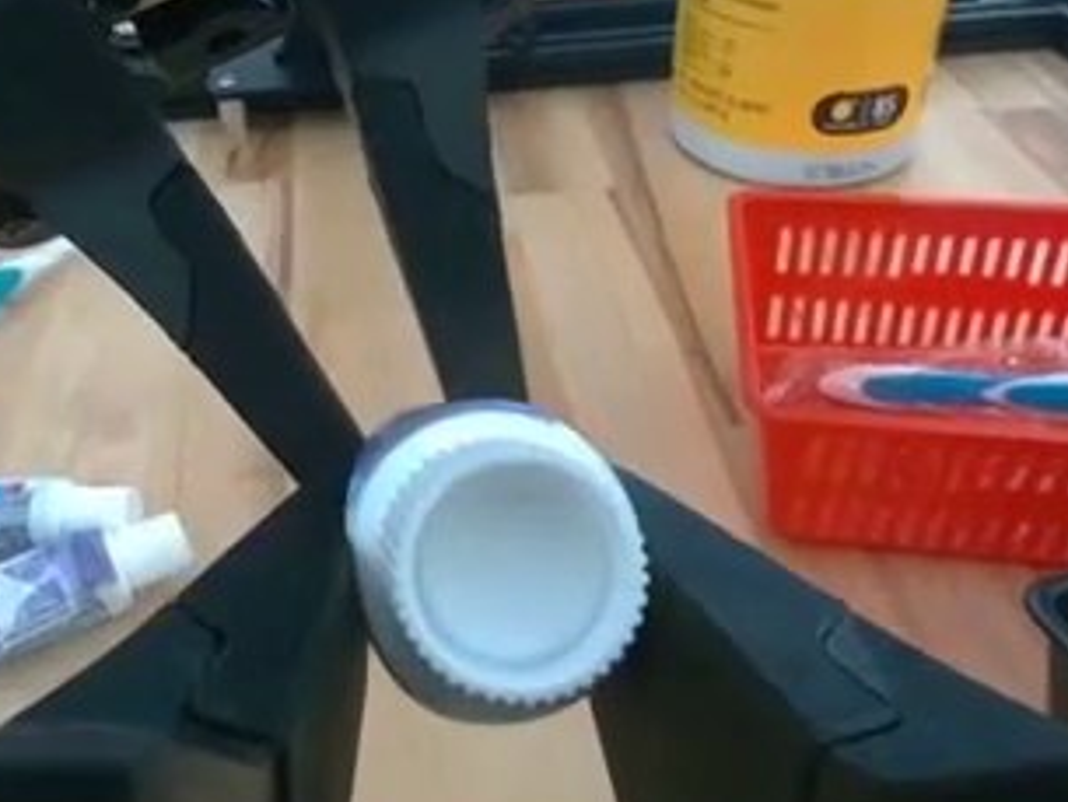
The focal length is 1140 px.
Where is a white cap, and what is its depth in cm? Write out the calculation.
Pixel: (491, 516)
Endpoints: (463, 412), (537, 708)
Size in the image = sqrt((537 - 463)^2 + (708 - 412)^2) = 305 px
Actual size: about 2.2 cm
Depth = focal length * actual size / size in the image = 1140 * 2.2 / 305 = 8.2 cm
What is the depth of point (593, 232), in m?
0.46
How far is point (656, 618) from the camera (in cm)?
8.3
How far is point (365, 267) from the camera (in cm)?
44.8
